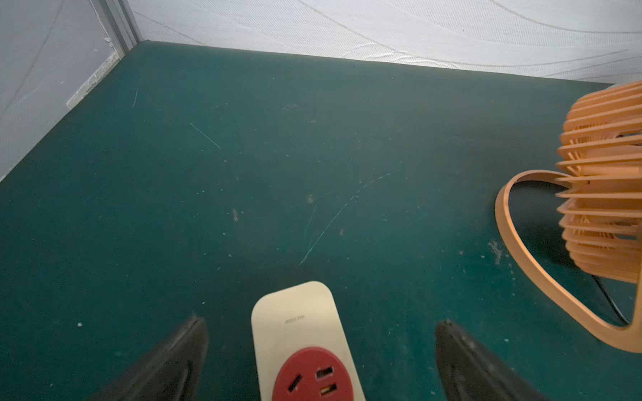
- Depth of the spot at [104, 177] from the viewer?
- 20.4 cm or so.
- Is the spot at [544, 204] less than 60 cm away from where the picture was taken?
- yes
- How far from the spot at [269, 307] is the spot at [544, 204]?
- About 25.8 cm apart.
